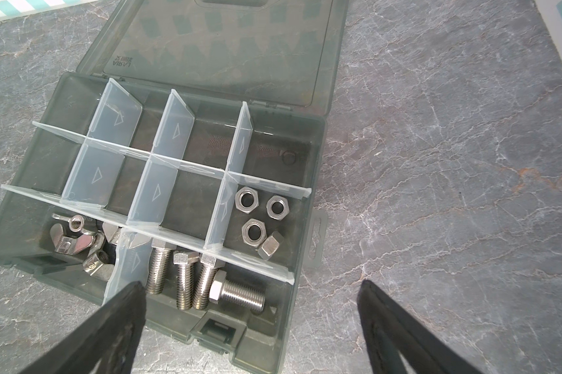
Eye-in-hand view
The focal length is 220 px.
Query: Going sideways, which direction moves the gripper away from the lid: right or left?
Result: Right.
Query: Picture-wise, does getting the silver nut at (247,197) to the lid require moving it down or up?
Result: Up.
